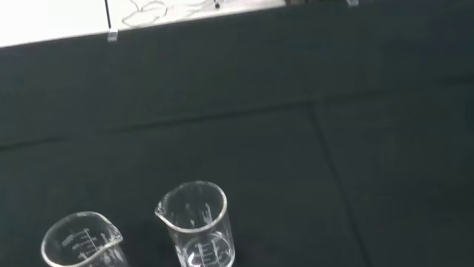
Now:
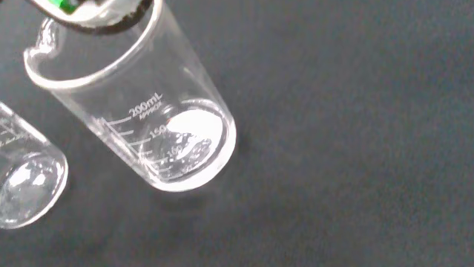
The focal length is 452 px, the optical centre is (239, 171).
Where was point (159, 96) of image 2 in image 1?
[219, 235]
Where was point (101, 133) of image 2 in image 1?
[189, 252]
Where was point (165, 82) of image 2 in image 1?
[222, 229]
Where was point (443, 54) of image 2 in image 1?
[317, 213]
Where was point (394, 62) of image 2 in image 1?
[298, 216]
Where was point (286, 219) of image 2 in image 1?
out of view
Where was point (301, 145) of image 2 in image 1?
[265, 254]
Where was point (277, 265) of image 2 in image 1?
out of view
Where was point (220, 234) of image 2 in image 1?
out of view
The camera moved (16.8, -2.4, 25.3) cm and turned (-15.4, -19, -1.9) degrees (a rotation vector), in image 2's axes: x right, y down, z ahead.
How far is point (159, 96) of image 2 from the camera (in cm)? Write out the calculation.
Same point in image 1: (219, 235)
Lens distortion: small
Corrected for the turn = (219, 235) rotated by (15.4, 19, 1.9) degrees = (373, 114)
Disparity in x = 373 - 159 = 214 px
Pixels from centre = 373 - 239 = 134 px
Depth = (focal length × move right - pixels from centre × move ahead) / disparity = (452 × 16.8 - 134 × 25.3) / 214 = (7593.6 - 3390.2) / 214 = 4203.4 / 214 = 19.6 cm
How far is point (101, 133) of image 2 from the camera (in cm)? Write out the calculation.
Same point in image 1: (189, 252)
Lens distortion: small
Corrected for the turn = (189, 252) rotated by (15.4, 19, 1.9) degrees = (341, 130)
Disparity in x = 341 - 101 = 240 px
Pixels from centre = 341 - 239 = 102 px
Depth = (focal length × move right - pixels from centre × move ahead) / disparity = (452 × 16.8 - 102 × 25.3) / 240 = (7593.6 - 2580.6) / 240 = 5013 / 240 = 20.9 cm
